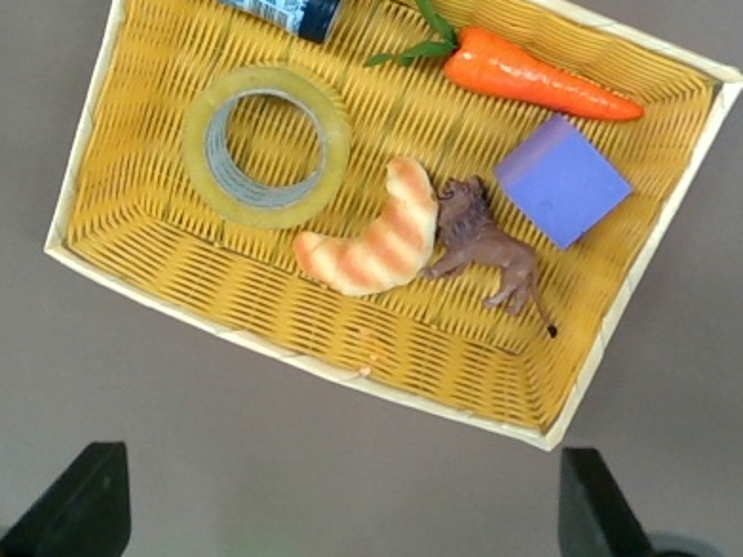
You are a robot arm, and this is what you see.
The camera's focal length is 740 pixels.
If the tape is struck on the side facing away from the toy carrot, which way does it get knocked from the camera's view, left or right?
right

To get the toy carrot closer to the gripper, should someone slide it right or left in the camera image?
left

With image rows numbered from the top starting at zero, is the row number of the purple block located at (557, 179) larger than that of the toy carrot?
yes

After a left-right mirror of this image, would the tape sit in the right or left half?
right

After applying np.flipud to the image, which would appear lower, the purple block located at (557, 179) or the toy carrot?
the toy carrot

